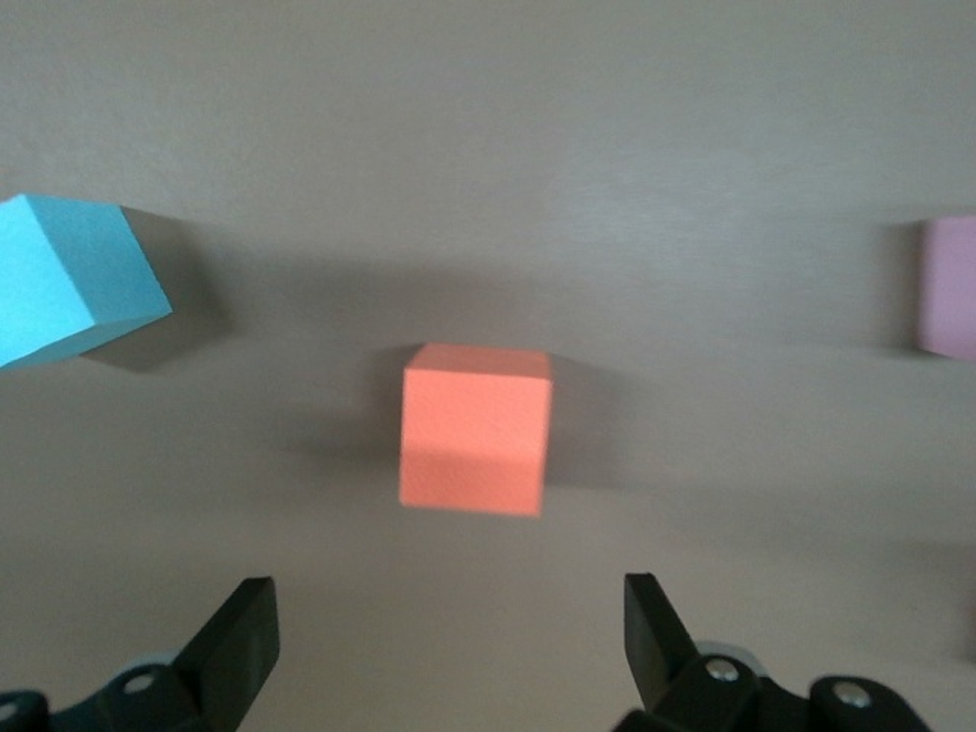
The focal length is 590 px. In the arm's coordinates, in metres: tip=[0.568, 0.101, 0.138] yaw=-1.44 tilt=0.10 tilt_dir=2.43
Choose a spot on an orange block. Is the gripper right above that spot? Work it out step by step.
Orange block: pixel (475, 429)
Where the gripper would land: (475, 487)
Error right in the picture ≈ 0.000 m
Error up in the picture ≈ 0.024 m
Picture right, in the arm's axes = (cos(yaw), sin(yaw)) = (cos(-1.44), sin(-1.44)) = (0.130, -0.991)
Picture up, in the arm's axes = (-sin(yaw), cos(yaw)) = (0.991, 0.130)
Move = error right · picture right + error up · picture up = 0.000 · (0.130, -0.991) + 0.024 · (0.991, 0.130) = (0.024, 0.003) m
New position = tip + move = (0.568, 0.101) + (0.024, 0.003) = (0.592, 0.104) m
Length of the move = √(0.024² + 0.003²) = 0.024 m
Lined up (within 0.02 m)? 0.024 ≥ 0.02, so no
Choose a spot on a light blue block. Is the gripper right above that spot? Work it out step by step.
Light blue block: pixel (69, 275)
Where the gripper would land: (475, 487)
Error right in the picture ≈ -0.171 m
Error up in the picture ≈ 0.084 m
Picture right, in the arm's axes = (cos(yaw), sin(yaw)) = (cos(-1.44), sin(-1.44)) = (0.130, -0.991)
Picture up, in the arm's axes = (-sin(yaw), cos(yaw)) = (0.991, 0.130)
Move = error right · picture right + error up · picture up = -0.171 · (0.130, -0.991) + 0.084 · (0.991, 0.130) = (0.061, 0.180) m
New position = tip + move = (0.568, 0.101) + (0.061, 0.180) = (0.629, 0.281) m
Length of the move = √(0.061² + 0.180²) = 0.190 m
Lined up (within 0.02 m)? 0.190 ≥ 0.02, so no
